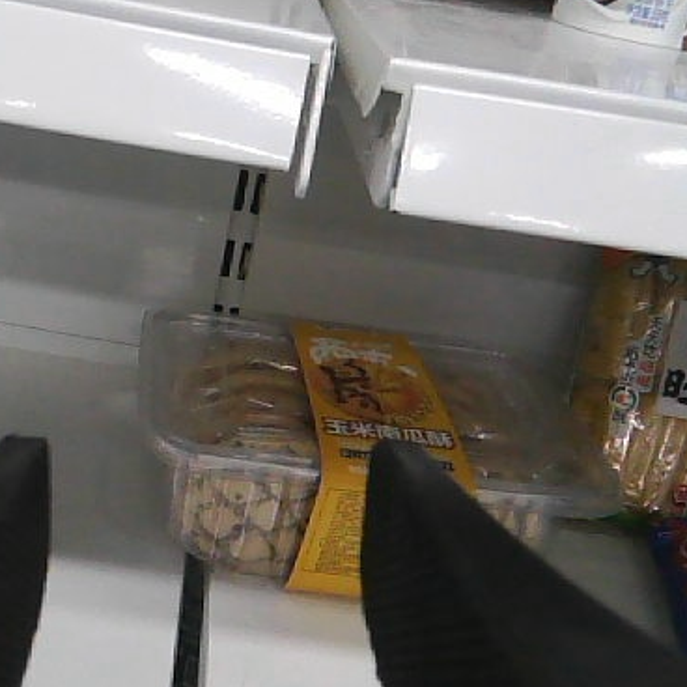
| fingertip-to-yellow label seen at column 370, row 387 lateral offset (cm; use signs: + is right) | +8.7 |
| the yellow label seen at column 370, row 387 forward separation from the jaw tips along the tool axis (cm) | 33.4 |
